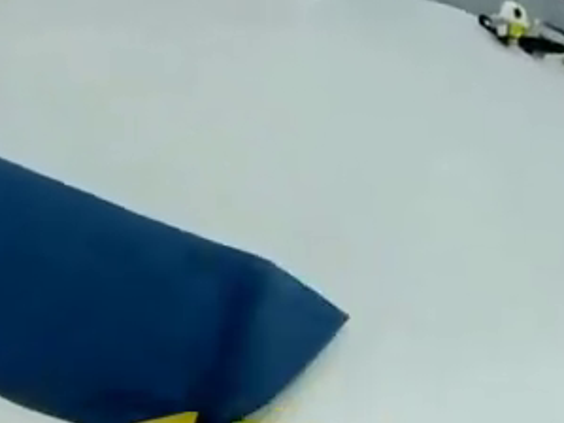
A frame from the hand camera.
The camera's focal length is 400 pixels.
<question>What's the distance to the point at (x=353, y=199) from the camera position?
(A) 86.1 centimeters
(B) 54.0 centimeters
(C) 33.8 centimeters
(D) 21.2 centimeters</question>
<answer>(D) 21.2 centimeters</answer>
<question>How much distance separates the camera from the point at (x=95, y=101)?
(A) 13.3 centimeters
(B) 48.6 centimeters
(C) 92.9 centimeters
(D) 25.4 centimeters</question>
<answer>(D) 25.4 centimeters</answer>
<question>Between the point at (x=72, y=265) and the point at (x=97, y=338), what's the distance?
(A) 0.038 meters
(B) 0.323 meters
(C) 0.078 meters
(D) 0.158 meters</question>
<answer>(A) 0.038 meters</answer>
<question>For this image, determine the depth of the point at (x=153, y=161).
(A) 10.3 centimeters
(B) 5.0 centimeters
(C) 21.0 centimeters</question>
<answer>(C) 21.0 centimeters</answer>
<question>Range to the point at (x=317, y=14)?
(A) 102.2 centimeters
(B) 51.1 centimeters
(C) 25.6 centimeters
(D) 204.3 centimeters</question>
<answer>(B) 51.1 centimeters</answer>
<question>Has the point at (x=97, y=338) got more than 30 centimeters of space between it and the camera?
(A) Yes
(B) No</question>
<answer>(B) No</answer>
